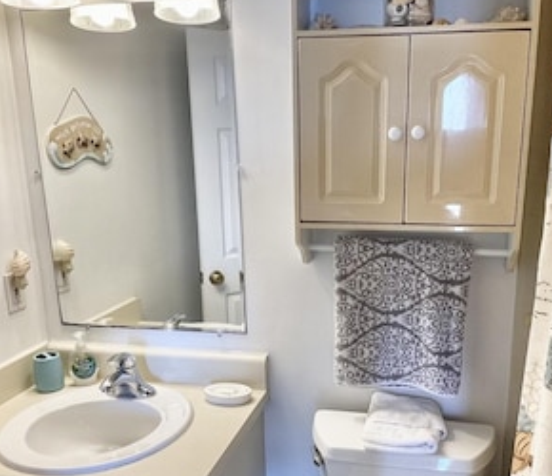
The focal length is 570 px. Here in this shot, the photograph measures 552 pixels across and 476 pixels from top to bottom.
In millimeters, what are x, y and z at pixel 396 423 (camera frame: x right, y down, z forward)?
(306, 480, 1445)

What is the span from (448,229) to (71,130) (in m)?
1.08

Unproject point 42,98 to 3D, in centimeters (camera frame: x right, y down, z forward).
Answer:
(-68, -40, 165)

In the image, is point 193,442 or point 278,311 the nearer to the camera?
point 193,442

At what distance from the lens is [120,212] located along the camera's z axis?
1.68 m

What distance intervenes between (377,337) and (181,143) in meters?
0.76

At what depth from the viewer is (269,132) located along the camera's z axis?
156cm

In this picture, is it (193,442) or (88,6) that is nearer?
(193,442)

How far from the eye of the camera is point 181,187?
5.33 feet

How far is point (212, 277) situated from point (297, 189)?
0.39 metres

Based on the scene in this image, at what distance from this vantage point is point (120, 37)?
5.26 feet

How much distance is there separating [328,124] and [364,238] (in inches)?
12.0

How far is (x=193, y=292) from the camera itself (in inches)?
65.9

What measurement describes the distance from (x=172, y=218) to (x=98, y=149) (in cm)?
30

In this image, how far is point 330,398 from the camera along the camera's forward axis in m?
1.64

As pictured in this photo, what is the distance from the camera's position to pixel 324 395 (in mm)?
1644

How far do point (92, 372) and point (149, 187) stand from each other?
0.59 meters

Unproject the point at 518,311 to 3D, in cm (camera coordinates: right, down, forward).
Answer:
(63, 20, 152)

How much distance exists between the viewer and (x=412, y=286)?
1480 millimetres

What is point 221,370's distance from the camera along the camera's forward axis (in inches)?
65.6
